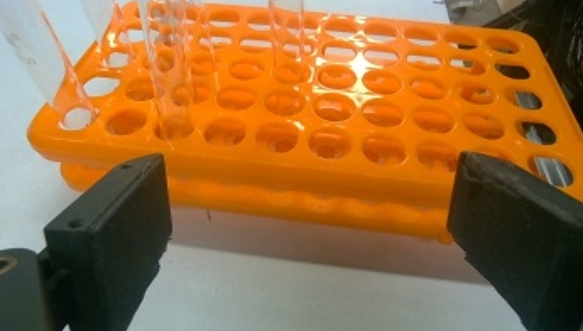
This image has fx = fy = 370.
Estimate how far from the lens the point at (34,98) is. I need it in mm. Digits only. 238
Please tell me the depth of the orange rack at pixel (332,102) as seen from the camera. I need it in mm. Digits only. 176
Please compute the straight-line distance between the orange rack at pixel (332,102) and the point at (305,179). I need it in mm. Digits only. 47
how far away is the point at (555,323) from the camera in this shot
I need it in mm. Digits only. 70
